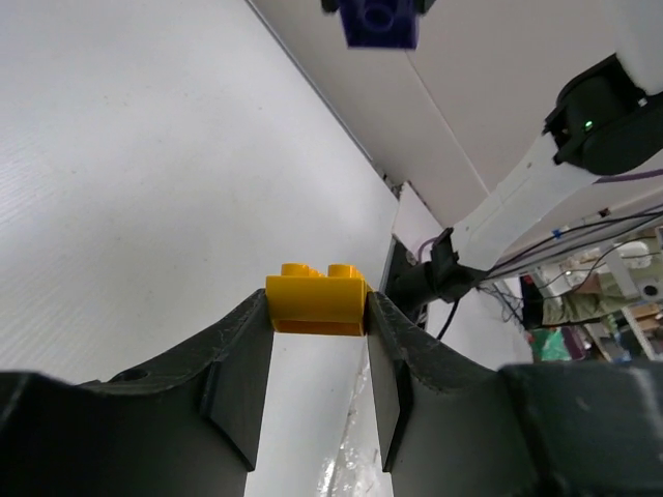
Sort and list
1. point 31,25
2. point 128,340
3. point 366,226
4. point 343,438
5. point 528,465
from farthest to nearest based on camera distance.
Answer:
point 366,226 → point 343,438 → point 31,25 → point 128,340 → point 528,465

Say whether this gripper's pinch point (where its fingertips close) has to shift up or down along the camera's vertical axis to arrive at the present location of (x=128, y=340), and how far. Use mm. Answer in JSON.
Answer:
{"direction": "down", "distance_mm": 50}

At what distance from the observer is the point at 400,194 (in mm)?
826

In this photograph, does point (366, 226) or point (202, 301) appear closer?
point (202, 301)

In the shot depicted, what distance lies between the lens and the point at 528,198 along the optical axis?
44.5cm

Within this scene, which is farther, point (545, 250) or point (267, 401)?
point (545, 250)

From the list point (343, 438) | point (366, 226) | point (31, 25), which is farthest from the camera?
point (366, 226)

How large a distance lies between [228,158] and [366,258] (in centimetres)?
26.2

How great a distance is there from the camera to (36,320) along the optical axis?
10.59 inches

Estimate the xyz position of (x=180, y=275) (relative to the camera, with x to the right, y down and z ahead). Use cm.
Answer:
(-14.0, 2.0, 36.8)

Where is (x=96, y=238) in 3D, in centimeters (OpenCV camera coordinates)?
(-18.9, -1.3, 32.1)

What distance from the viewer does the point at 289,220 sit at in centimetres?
51.9

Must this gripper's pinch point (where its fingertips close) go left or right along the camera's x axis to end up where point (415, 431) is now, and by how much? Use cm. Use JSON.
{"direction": "right", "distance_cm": 1.7}

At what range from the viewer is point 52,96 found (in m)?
0.34

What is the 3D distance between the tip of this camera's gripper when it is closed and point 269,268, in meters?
0.32

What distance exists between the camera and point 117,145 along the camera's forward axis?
14.42 inches

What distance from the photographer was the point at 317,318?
0.425 ft

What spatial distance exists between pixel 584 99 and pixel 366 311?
0.36m

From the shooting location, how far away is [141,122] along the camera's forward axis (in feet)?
1.30

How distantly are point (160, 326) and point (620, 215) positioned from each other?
2.743 ft

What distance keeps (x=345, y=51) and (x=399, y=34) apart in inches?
24.37

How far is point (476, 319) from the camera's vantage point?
867mm

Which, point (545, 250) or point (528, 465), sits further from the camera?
point (545, 250)

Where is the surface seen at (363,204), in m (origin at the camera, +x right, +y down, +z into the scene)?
(0.049, -0.085, 0.689)

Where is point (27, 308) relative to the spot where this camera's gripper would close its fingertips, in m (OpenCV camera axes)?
(-0.199, 0.020, 0.118)

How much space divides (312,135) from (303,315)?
0.56 meters

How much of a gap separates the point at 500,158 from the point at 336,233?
406 millimetres
